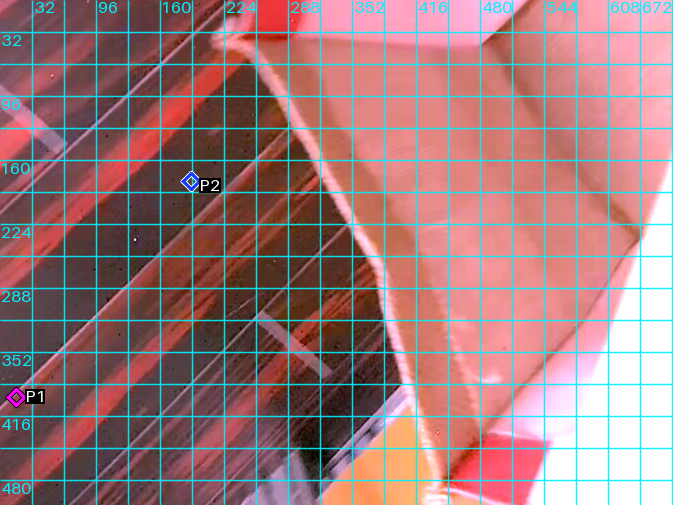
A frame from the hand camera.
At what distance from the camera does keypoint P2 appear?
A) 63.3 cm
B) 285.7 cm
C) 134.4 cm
A
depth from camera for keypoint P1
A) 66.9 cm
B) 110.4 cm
A
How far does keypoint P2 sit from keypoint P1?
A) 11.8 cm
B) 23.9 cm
B
